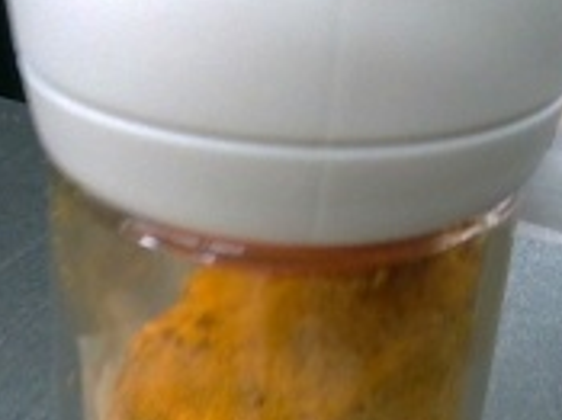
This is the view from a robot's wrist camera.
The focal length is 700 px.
What's the distance to pixel (512, 142) from the camera position in mm? No need to be exact.
Answer: The depth is 70 mm.
Can you tell me whether pixel (158, 84) or pixel (49, 357) is closer to the camera?
Answer: pixel (158, 84)
Which object has the greater depth, pixel (194, 177) or pixel (509, 402)?
Answer: Pixel (509, 402) is the farther one.
what depth is pixel (162, 123) at
Use mm. No need to be exact.
Answer: Its depth is about 61 mm.
How much distance separates the camera from pixel (281, 338) in mm? No need to be exact.
Answer: I'd say 73 mm.
